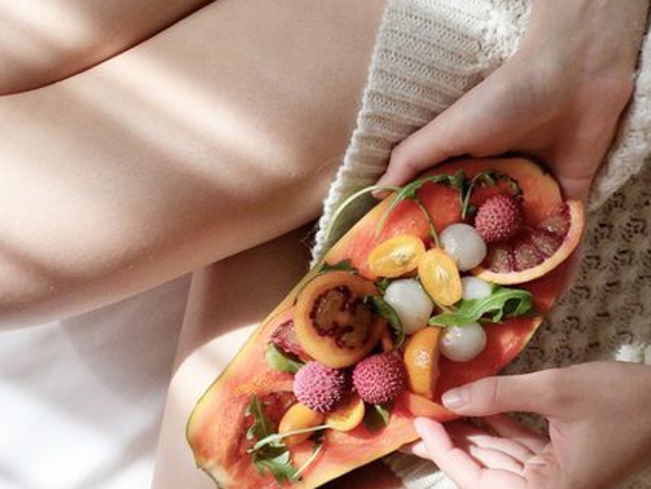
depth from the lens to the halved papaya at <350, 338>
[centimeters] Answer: It's about 105.2 cm away.
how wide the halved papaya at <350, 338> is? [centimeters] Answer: It's about 12.7 cm across.
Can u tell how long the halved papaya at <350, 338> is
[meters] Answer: It's about 0.301 m long.
